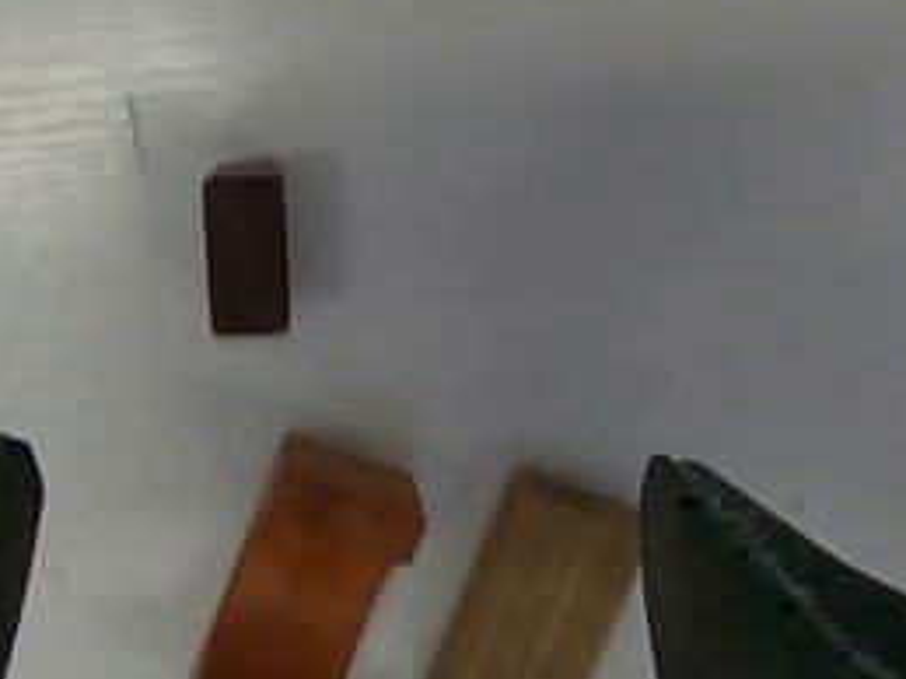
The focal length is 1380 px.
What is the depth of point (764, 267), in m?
0.288
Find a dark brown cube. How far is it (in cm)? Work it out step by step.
Position in the image: (250, 236)
Edges: (242, 162), (252, 333)
Span in the image = √((252 − 242)² + (333 − 162)²) = 171 px
Physical span ≈ 3.1 cm
Distance = focal length × physical span ÷ span in the image = 1380 × 3.1 ÷ 171 = 25.0 cm
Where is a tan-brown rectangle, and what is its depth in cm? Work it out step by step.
Position in the image: (543, 596)
Edges: (464, 596), (600, 653)
Span in the image = √((600 − 464)² + (653 − 596)²) = 147 px
Physical span ≈ 3.1 cm
Distance = focal length × physical span ÷ span in the image = 1380 × 3.1 ÷ 147 = 29.1 cm
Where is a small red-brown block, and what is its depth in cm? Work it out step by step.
Position in the image: (341, 516)
Edges: (228, 581), (358, 633)
Span in the image = √((358 − 228)² + (633 − 581)²) = 140 px
Physical span ≈ 2.9 cm
Distance = focal length × physical span ÷ span in the image = 1380 × 2.9 ÷ 140 = 28.6 cm
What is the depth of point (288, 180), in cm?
27.9
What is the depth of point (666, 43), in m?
0.278
